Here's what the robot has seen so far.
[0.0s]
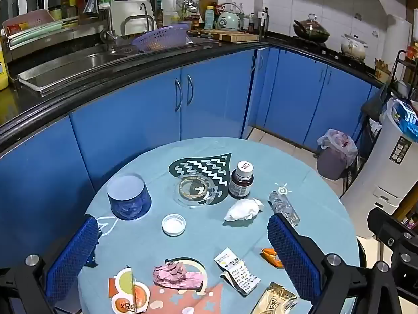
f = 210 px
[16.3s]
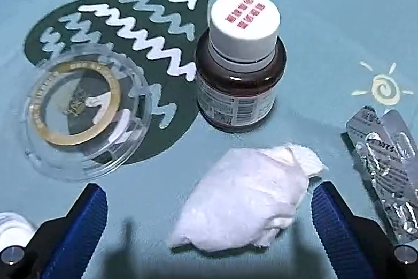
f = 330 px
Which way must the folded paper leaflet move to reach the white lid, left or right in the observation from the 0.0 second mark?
left
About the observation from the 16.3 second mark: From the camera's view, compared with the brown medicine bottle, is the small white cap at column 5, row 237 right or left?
left
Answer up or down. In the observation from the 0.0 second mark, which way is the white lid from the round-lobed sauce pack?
up
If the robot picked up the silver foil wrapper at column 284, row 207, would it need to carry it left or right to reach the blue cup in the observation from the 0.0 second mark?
left
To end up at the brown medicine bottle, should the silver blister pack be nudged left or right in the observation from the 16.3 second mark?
left
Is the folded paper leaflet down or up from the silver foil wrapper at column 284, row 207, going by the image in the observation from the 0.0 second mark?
down
